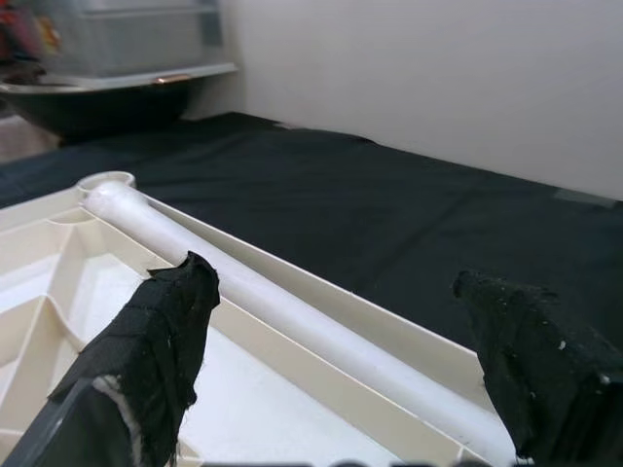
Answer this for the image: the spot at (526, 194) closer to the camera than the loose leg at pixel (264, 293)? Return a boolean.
False
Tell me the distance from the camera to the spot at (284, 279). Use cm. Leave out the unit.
27.0
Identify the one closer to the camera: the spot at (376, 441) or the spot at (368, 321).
spot at (376, 441)
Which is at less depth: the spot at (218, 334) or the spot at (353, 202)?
spot at (218, 334)
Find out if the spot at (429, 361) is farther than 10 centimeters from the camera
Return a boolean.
True
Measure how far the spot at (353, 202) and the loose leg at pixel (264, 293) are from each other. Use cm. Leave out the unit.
22.1
